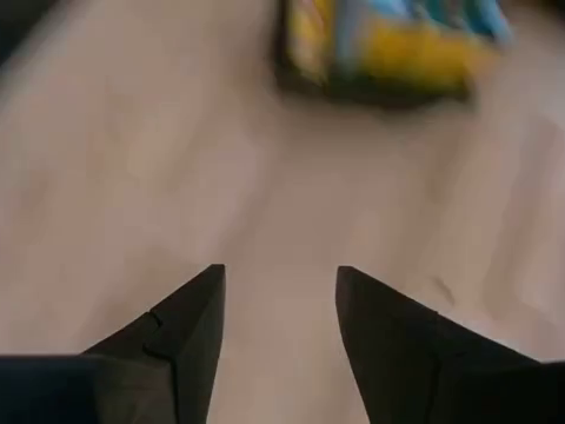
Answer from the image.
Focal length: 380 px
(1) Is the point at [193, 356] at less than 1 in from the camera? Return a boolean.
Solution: False
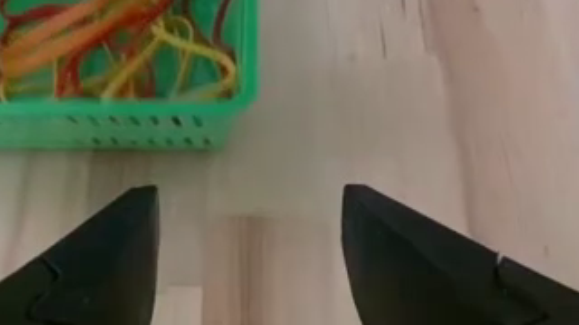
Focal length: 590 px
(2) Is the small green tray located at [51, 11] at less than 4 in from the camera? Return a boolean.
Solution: False
